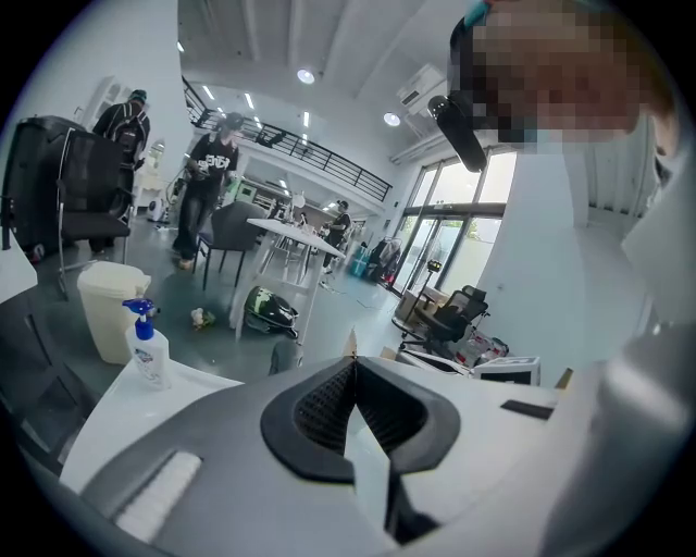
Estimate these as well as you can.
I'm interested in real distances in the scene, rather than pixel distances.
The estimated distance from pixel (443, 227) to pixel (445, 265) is 1.0 meters.
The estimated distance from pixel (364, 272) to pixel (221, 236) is 4.1 meters.
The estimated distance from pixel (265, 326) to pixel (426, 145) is 5.9 meters.
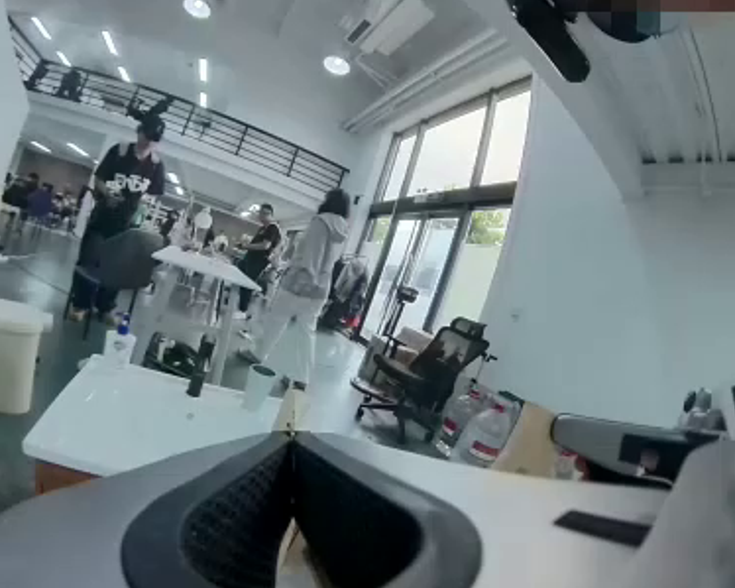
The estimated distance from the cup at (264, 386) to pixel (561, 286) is 2.7 meters.
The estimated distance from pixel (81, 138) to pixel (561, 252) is 8.0 meters.
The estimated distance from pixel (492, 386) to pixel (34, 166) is 8.8 meters.
